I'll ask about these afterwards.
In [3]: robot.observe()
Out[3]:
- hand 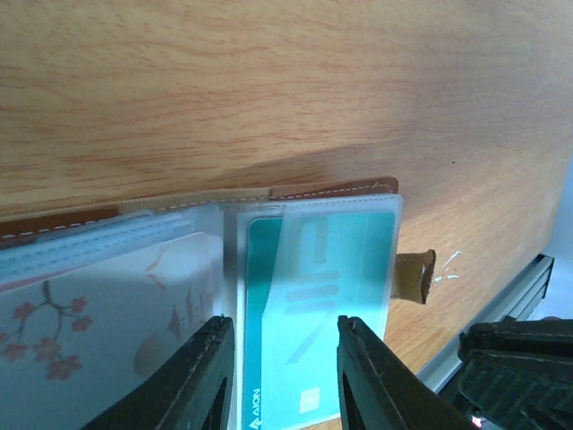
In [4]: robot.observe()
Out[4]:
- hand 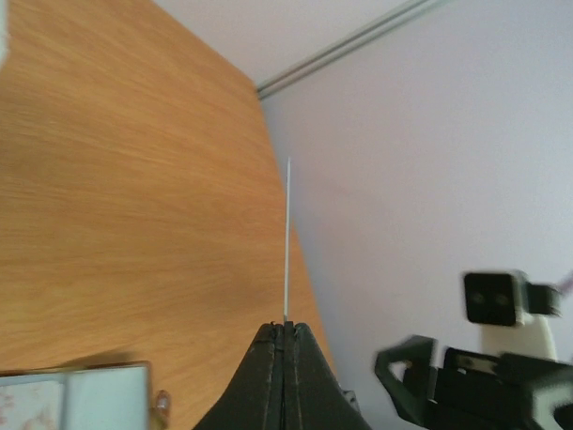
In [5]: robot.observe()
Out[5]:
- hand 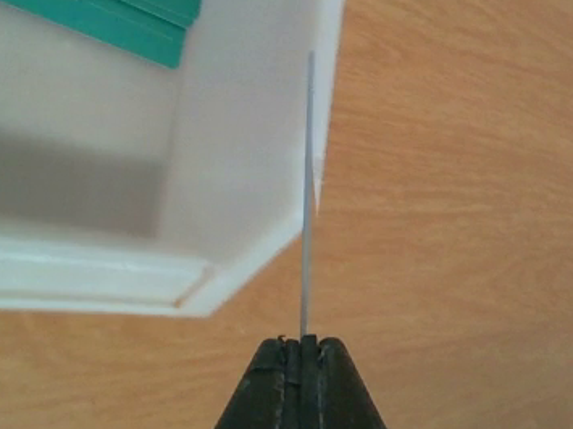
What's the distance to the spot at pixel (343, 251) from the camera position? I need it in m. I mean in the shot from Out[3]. 0.120
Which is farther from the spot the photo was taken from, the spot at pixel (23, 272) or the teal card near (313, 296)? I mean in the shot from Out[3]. teal card near (313, 296)
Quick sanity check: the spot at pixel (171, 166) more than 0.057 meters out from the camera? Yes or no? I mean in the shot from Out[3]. Yes
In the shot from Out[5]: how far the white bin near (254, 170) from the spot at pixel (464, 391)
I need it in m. 0.269
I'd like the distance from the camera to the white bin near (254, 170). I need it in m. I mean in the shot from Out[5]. 0.216
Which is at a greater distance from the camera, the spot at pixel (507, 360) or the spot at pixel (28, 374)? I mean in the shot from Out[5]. spot at pixel (507, 360)
